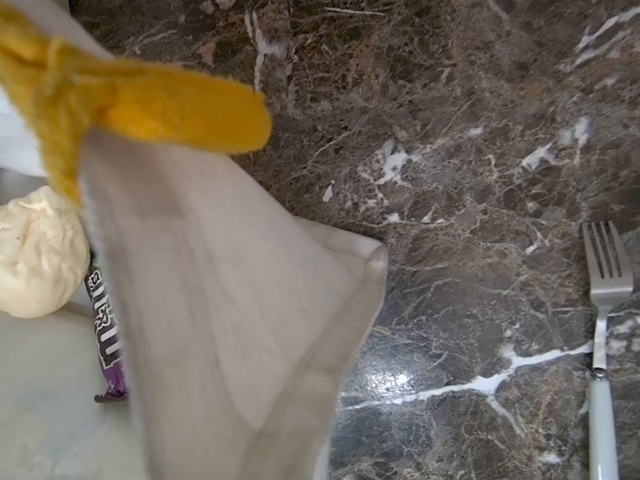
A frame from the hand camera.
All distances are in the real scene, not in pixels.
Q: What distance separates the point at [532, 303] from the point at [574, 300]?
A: about 2.6 centimeters
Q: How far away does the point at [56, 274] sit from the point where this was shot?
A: about 21.4 centimeters
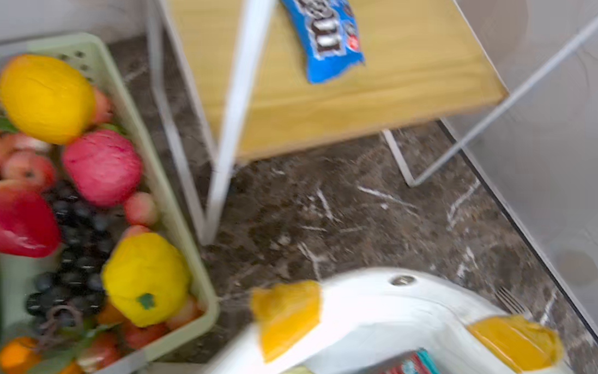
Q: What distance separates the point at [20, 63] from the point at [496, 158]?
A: about 61.6 centimeters
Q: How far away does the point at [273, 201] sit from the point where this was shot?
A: about 43.9 centimeters
